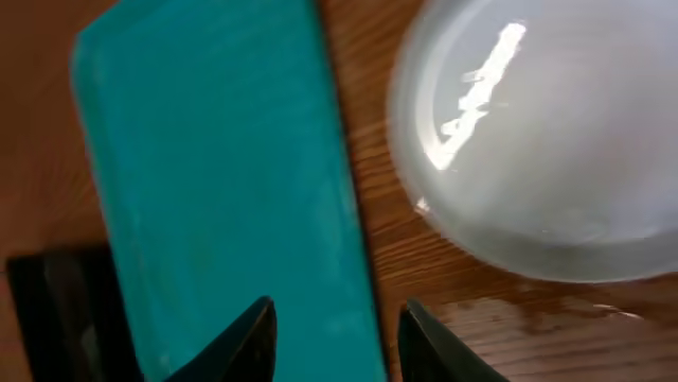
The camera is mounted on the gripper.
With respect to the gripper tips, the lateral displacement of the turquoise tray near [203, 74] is 12.1 cm left.
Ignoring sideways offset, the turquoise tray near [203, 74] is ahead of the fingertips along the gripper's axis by 25.1 cm.
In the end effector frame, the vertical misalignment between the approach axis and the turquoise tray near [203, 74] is 3.7 cm up.
